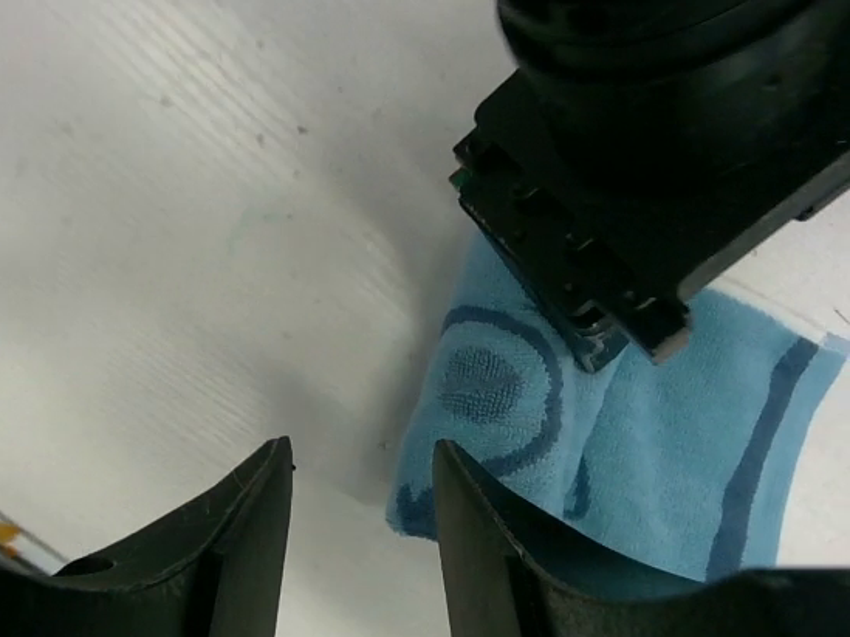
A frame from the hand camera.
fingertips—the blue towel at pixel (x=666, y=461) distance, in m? 0.139 meters
